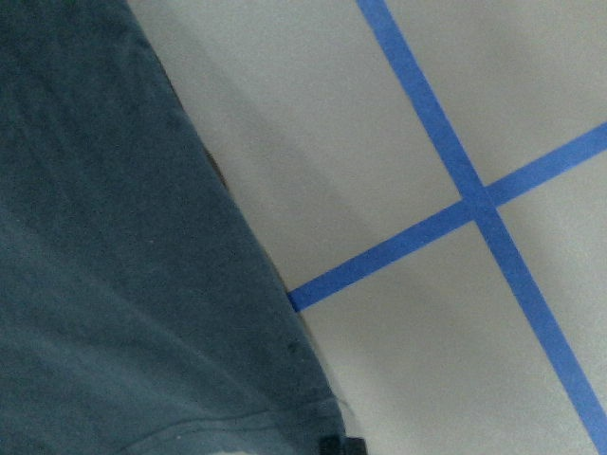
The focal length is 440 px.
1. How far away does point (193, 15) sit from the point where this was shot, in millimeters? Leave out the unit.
192
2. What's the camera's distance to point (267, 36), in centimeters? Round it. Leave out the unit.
19
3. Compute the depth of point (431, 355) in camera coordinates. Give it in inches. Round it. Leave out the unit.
8
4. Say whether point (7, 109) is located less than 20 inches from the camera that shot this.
yes
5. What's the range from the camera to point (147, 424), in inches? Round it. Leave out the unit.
8
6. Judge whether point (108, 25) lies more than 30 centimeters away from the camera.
no
